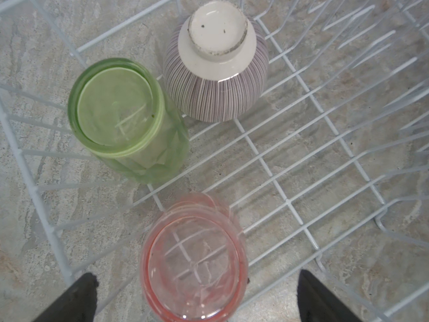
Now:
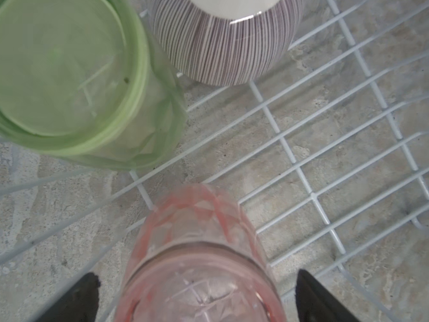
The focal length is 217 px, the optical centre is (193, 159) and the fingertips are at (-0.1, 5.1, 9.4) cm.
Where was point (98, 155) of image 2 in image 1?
[134, 159]
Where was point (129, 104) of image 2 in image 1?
[154, 128]
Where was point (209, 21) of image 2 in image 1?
[202, 82]
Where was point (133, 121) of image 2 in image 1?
[155, 138]
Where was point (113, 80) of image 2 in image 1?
[144, 117]
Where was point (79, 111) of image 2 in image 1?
[117, 137]
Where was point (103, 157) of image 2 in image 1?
[134, 161]
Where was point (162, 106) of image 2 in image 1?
[171, 132]
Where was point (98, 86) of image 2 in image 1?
[129, 125]
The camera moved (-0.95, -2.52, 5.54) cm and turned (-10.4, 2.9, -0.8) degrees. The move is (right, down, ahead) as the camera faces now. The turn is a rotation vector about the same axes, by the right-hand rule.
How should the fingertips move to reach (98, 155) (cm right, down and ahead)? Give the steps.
In image 1: (134, 159)
Lens distortion: small
Corrected for the turn = (134, 159) rotated by (10.4, -2.9, 0.8) degrees = (121, 118)
Disparity in y = 118 - 155 = -37 px
Pixels from centre = 118 - 159 = -41 px
Depth = (focal length * move down - pixels from centre * move ahead) / disparity = (217 * (-2.52) - (-41) * 5.54) / (-37) = (-546.84 - (-227.14)) / (-37) = -319.7 / (-37) = 8.6 cm
Right of the camera = (x - centre x) * depth / focal length = (98 - 193) * 8.6 / 217 = -3.8 cm
Down from the camera = (y - centre y) * depth / focal length = (155 - 159) * 8.6 / 217 = -0.2 cm
Offset = (right, down, depth) - fingertips = (-3.8, -0.2, 8.6) - (-0.1, 5.1, 9.4) = (-3.7, -5.3, -0.8) cm
Would closing now pinch that exact spot? no
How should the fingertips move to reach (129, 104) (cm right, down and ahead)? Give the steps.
In image 1: (154, 128)
Lens distortion: small
Corrected for the turn = (154, 128) rotated by (10.4, -2.9, 0.8) degrees = (141, 85)
Disparity in y = 85 - 104 = -19 px
Pixels from centre = 85 - 159 = -74 px
Depth = (focal length * move down - pixels from centre * move ahead) / disparity = (217 * (-2.52) - (-74) * 5.54) / (-19) = (-546.84 - (-409.96)) / (-19) = -136.88 / (-19) = 7.2 cm
Right of the camera = (x - centre x) * depth / focal length = (129 - 193) * 7.2 / 217 = -2.1 cm
Down from the camera = (y - centre y) * depth / focal length = (104 - 159) * 7.2 / 217 = -1.8 cm
Offset = (right, down, depth) - fingertips = (-2.1, -1.8, 7.2) - (-0.1, 5.1, 9.4) = (-2.0, -6.9, -2.2) cm
Would closing now pinch that exact spot? no
